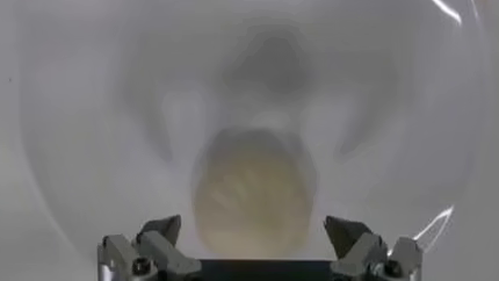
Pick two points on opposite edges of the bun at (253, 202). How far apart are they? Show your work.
True span ≈ 8.5 cm
Edges: (194, 202), (311, 202)
Apparent span = 311 − 194 = 117 px
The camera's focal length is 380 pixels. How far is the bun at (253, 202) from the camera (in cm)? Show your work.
Distance = focal length × true span / apparent span = 380 × 8.5 / 117 = 27.6 cm
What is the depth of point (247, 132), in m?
0.269
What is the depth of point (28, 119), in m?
0.258
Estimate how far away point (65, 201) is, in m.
0.264
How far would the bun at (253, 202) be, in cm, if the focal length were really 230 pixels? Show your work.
Distance = focal length × true span / apparent span = 230 × 8.5 / 117 = 16.7 cm
